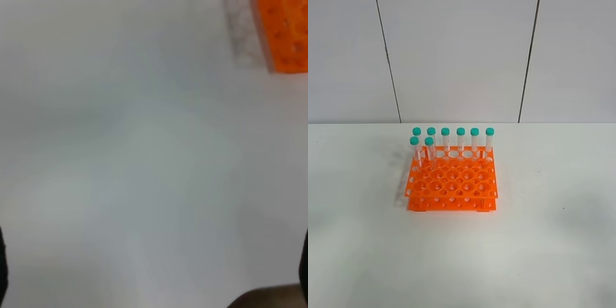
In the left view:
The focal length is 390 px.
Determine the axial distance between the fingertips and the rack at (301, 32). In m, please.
~0.301m
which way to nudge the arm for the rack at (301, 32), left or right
right
